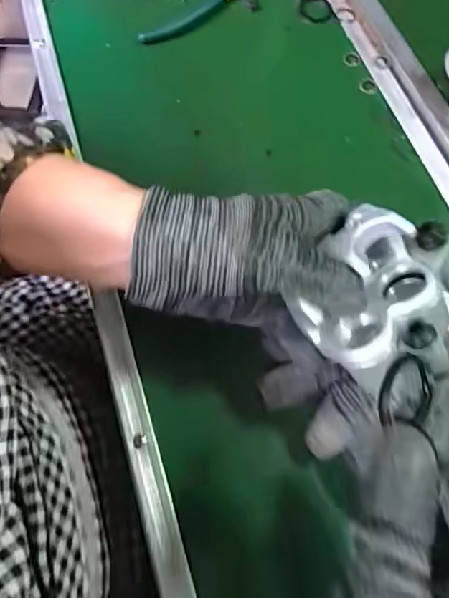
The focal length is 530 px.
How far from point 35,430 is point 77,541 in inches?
2.60

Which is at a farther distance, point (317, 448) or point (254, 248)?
point (317, 448)

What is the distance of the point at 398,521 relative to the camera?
0.197m

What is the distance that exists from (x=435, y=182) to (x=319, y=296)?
214 millimetres

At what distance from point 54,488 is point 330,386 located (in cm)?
17.3

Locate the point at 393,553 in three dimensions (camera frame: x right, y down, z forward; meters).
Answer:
(0.054, 0.075, 0.194)

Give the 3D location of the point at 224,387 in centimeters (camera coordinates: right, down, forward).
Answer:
(0.2, 5.0, 37.5)

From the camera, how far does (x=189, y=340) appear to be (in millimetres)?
390

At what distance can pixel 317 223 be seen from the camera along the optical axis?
0.277 meters

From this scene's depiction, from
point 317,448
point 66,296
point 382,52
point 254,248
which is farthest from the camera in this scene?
point 66,296

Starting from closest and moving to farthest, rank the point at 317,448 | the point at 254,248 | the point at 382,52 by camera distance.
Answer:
the point at 254,248 < the point at 317,448 < the point at 382,52

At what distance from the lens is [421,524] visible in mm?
197

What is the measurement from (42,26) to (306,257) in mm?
345

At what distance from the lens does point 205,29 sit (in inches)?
16.72

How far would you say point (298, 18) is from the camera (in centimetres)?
42.9

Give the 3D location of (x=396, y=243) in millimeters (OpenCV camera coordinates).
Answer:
(96, -32, 294)

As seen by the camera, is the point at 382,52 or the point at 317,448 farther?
the point at 382,52

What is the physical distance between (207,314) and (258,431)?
4.16 inches

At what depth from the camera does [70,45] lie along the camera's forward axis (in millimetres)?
426

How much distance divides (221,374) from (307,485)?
3.18 inches

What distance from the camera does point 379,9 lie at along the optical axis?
422 mm

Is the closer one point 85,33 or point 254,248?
point 254,248

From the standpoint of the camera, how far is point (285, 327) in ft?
1.007
